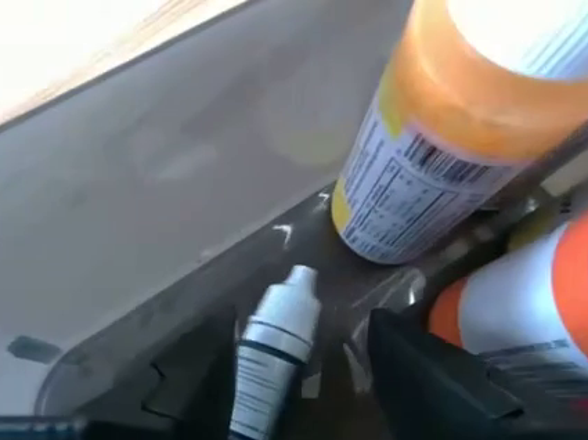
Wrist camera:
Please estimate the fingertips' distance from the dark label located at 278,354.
1.5 cm
